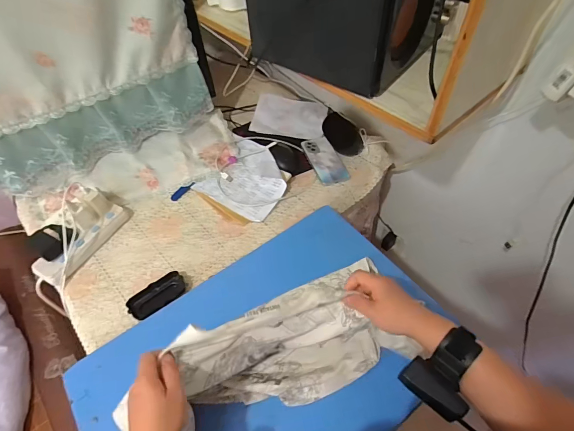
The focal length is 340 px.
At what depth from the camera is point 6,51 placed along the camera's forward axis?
64.9 centimetres

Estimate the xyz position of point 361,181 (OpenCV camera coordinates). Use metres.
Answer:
(0.189, -0.086, 0.878)

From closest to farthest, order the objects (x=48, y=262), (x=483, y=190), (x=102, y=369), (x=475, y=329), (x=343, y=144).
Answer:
1. (x=102, y=369)
2. (x=48, y=262)
3. (x=483, y=190)
4. (x=343, y=144)
5. (x=475, y=329)

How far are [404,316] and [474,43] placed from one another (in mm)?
416

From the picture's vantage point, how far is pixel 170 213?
827mm

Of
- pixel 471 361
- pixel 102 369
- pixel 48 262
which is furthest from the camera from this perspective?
pixel 48 262

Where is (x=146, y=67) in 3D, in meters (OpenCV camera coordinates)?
(-0.318, -0.336, 0.781)

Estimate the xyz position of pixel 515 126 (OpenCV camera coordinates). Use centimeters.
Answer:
(44.6, -17.3, 67.3)

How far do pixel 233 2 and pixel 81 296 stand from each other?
27.87 inches

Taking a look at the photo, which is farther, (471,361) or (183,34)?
(183,34)

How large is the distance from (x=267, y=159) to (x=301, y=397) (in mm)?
553

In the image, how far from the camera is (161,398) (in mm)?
378

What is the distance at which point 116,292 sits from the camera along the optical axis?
700mm

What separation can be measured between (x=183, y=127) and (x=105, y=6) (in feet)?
1.00

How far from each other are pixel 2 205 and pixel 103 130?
62.3 cm

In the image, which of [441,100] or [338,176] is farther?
[338,176]

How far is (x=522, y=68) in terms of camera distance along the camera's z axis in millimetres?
610

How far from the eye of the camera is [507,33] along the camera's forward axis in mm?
491

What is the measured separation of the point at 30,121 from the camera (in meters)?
0.73

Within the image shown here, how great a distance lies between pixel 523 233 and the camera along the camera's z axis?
74.3 centimetres

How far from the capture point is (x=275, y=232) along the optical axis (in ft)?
2.55

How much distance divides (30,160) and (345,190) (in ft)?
2.40

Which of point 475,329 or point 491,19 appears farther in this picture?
point 475,329
